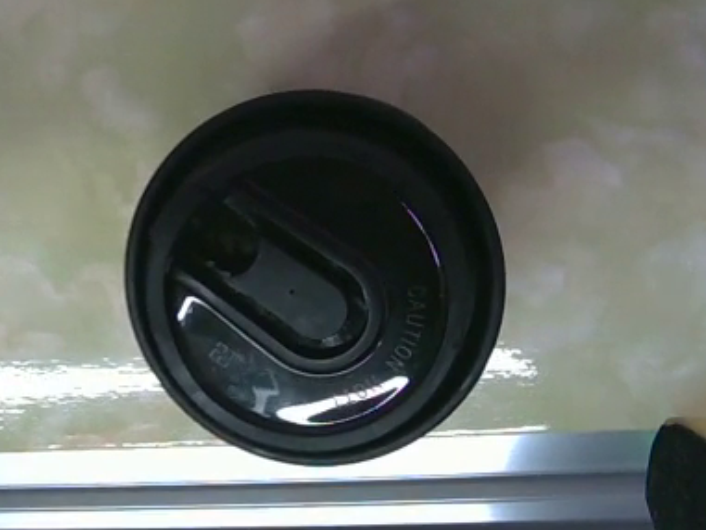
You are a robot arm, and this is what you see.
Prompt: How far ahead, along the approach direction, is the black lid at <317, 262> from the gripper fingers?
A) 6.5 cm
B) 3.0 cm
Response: A)

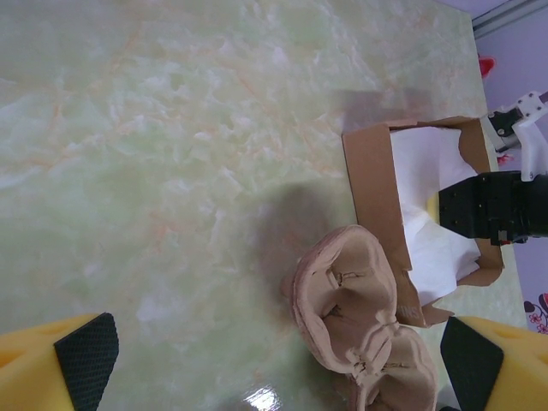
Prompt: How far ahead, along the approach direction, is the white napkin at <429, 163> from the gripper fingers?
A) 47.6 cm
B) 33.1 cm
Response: B)

